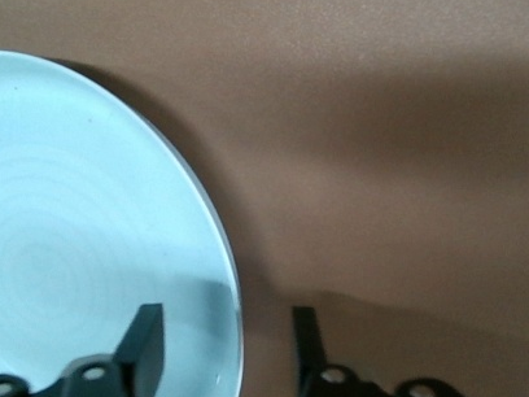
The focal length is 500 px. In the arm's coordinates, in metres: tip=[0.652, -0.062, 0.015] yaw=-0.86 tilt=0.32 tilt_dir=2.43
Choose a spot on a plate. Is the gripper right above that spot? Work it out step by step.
Plate: pixel (21, 209)
Where the gripper would land: (234, 329)
Gap right in the picture: about -0.094 m
Gap up in the picture: about 0.032 m
Picture right, in the arm's axes = (cos(yaw), sin(yaw)) = (cos(-0.86), sin(-0.86)) = (0.652, -0.758)
Picture up, in the arm's axes = (-sin(yaw), cos(yaw)) = (0.758, 0.652)
Move = gap right * picture right + gap up * picture up = -0.094 * (0.652, -0.758) + 0.032 * (0.758, 0.652) = (-0.037, 0.092) m
Goal = tip + move = (0.652, -0.062) + (-0.037, 0.092) = (0.615, 0.030) m
Distance to move = sqrt((-0.037)^2 + 0.092^2) = 0.099 m
Lined up (within 0.02 m)? 0.099 >= 0.02, so no
